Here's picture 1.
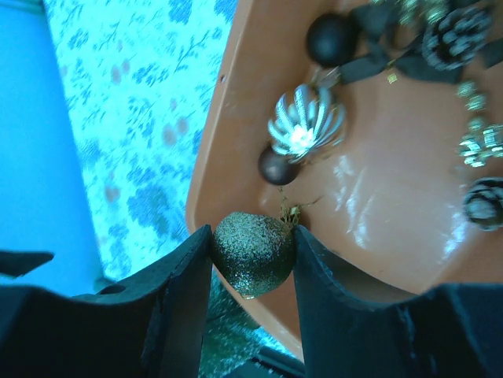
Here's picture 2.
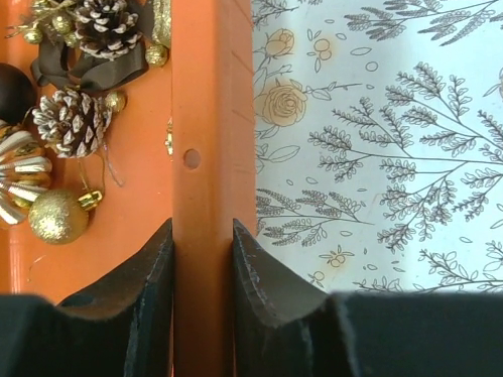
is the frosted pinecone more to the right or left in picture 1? Right.
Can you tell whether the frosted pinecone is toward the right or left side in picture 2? Left.
